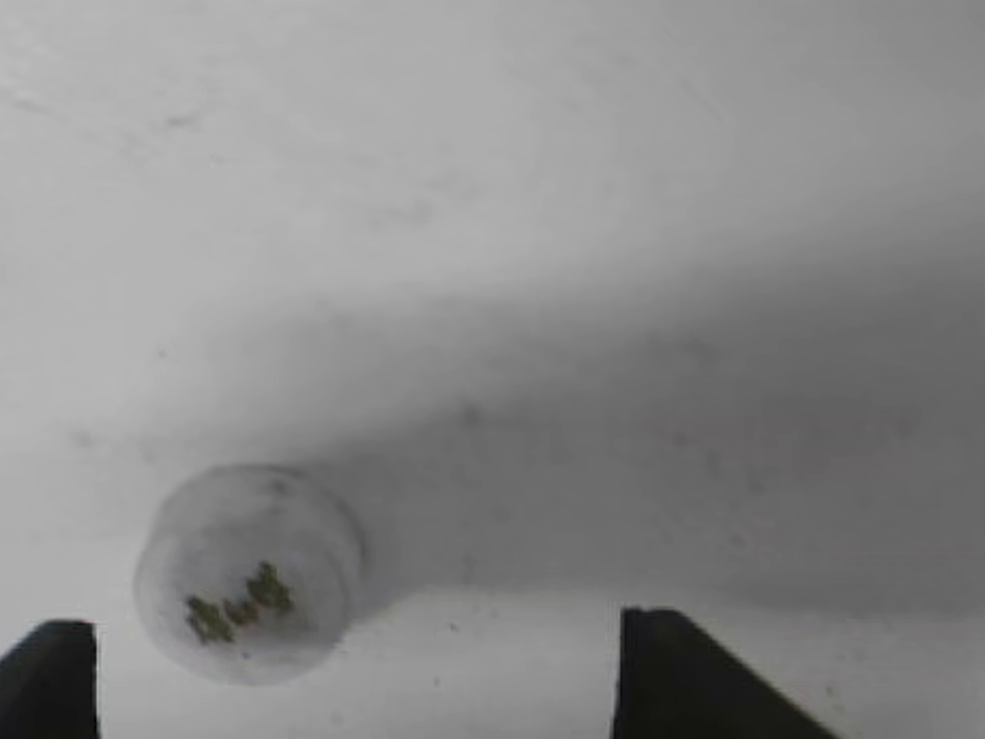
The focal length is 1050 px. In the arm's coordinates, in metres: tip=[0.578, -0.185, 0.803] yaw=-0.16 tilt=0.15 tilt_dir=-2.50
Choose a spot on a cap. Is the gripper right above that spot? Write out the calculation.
Cap: pixel (252, 574)
Going straight down, the gripper lands at: (379, 539)
Offset right in the image ~ -0.018 m
Offset up in the image ~ -0.006 m
Image right, in the arm's axes = (cos(yaw), sin(yaw)) = (cos(-0.16), sin(-0.16)) = (0.987, -0.159)
Image up, in the arm's axes = (-sin(yaw), cos(yaw)) = (0.159, 0.987)
Move = offset right * image right + offset up * image up = -0.018 * (0.987, -0.159) + (-0.006) * (0.159, 0.987) = (-0.019, -0.003) m
Goal = tip + move = (0.578, -0.185) + (-0.019, -0.003) = (0.559, -0.188) m
Length of the move = sqrt((-0.019)**2 + (-0.003)**2) = 0.019 m
Lined up (within 0.02 m)? 0.019 < 0.02, so yes
